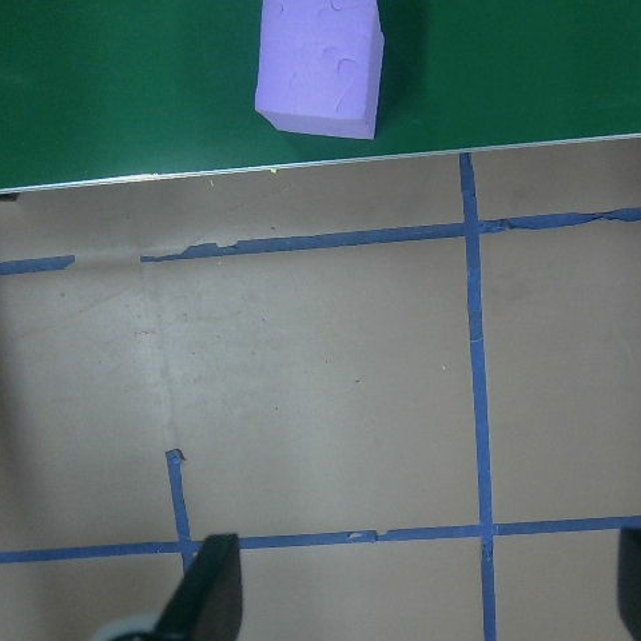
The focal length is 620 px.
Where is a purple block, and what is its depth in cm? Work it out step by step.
Position in the image: (321, 46)
Opposite edges: (259, 60), (379, 70)
Apparent size = √((379 − 259)² + (70 − 60)²) = 120 px
Real size ≈ 6.3 cm
Depth = focal length × real size ÷ apparent size = 620 × 6.3 ÷ 120 = 32.5 cm
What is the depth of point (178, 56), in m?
0.371
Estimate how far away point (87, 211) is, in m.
0.468
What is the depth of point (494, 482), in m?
0.492
